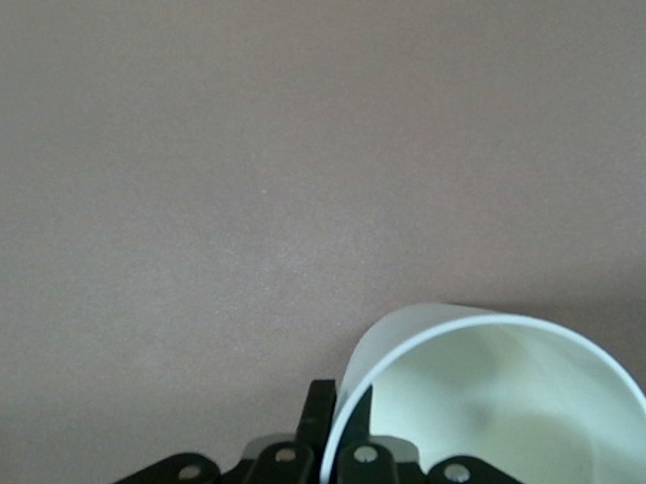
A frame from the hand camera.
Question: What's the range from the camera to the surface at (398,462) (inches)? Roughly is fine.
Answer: 5 in

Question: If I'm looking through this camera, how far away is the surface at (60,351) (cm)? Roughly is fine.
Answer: 24 cm

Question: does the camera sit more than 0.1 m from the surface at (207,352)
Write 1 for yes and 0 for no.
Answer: 1

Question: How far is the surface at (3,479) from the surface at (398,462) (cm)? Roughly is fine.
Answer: 19 cm

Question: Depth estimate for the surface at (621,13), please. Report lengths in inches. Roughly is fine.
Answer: 8 in

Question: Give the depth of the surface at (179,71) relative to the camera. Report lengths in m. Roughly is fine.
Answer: 0.24 m

